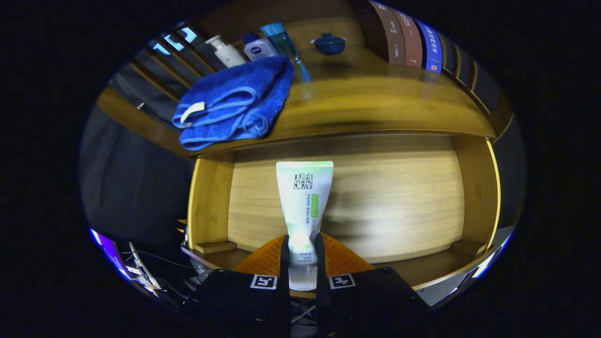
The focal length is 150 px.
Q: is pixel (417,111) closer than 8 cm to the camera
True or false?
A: False
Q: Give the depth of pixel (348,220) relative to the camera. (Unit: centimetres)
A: I'd estimate 21.6 cm.
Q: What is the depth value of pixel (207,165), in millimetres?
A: About 250 mm.
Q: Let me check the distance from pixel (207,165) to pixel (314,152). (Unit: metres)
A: I get 0.203 m.
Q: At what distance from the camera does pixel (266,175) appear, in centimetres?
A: The camera is 28.0 cm from pixel (266,175).
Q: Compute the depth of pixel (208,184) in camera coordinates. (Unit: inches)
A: Roughly 9.9 in.
